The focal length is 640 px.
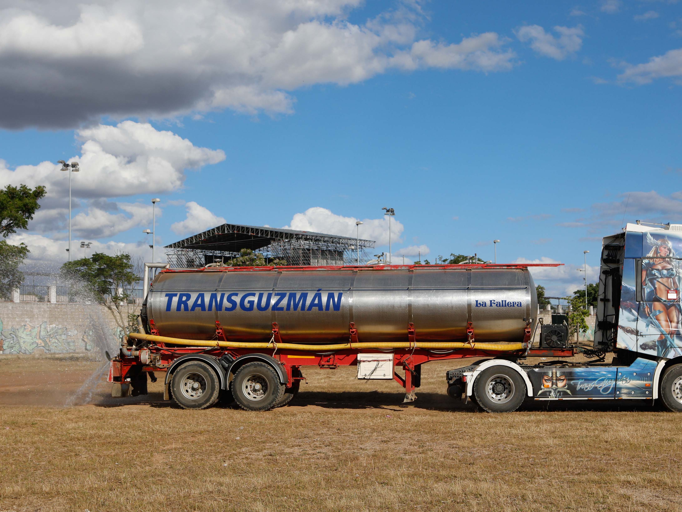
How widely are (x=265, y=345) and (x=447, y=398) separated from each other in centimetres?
579

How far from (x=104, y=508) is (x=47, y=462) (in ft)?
10.1

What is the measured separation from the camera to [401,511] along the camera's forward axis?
7.16m

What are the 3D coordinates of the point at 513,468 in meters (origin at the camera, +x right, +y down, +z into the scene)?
(2.49, 3.07, 9.13)

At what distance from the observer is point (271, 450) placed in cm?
1085

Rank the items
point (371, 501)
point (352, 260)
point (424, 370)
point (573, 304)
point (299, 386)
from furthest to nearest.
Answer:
point (352, 260), point (573, 304), point (424, 370), point (299, 386), point (371, 501)

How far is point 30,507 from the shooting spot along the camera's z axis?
748cm

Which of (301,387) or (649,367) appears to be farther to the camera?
(301,387)

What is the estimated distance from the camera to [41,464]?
9741 millimetres

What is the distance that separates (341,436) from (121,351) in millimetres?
7245

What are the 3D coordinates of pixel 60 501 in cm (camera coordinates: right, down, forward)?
(-335, 293, 767)

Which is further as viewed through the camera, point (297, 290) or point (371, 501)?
point (297, 290)

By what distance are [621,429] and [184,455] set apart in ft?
26.7

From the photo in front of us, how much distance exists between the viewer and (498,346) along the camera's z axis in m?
15.1

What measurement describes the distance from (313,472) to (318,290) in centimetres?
687

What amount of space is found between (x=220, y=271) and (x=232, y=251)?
2080 inches

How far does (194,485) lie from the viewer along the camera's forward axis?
27.4ft

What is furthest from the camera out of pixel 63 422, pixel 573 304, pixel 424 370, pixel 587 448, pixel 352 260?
pixel 352 260

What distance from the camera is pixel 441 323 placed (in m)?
15.0

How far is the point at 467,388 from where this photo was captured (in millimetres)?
14822

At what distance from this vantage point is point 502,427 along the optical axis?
1255cm

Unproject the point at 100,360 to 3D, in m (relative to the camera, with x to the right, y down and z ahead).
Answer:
(-13.89, 6.06, 37.12)

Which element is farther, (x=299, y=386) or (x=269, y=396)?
(x=299, y=386)
